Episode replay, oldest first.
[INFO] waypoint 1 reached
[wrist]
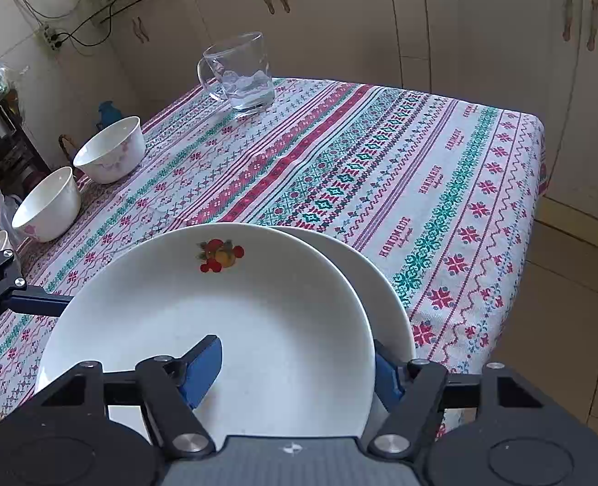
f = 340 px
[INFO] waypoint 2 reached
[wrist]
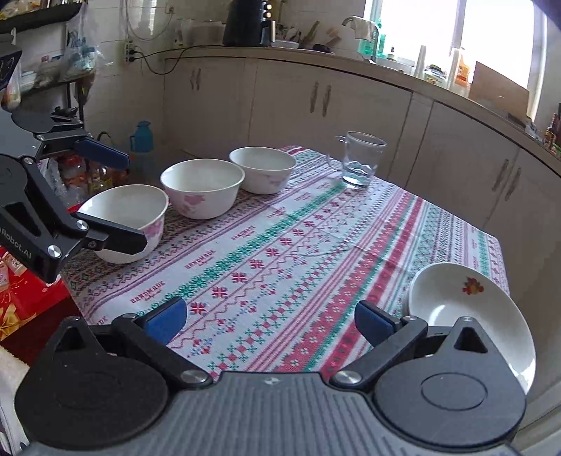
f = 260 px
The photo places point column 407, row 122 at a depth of 82 centimeters.
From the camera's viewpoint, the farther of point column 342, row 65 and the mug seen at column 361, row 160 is point column 342, row 65.
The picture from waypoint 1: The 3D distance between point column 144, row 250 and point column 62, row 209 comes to 26 centimeters.
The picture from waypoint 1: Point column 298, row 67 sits 103 centimeters from the camera.
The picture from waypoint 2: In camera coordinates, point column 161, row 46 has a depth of 129 centimeters.
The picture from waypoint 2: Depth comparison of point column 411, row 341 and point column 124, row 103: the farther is point column 124, row 103.
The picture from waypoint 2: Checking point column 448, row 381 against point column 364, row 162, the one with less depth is point column 448, row 381.
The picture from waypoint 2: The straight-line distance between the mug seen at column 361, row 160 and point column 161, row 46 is 171 centimeters.
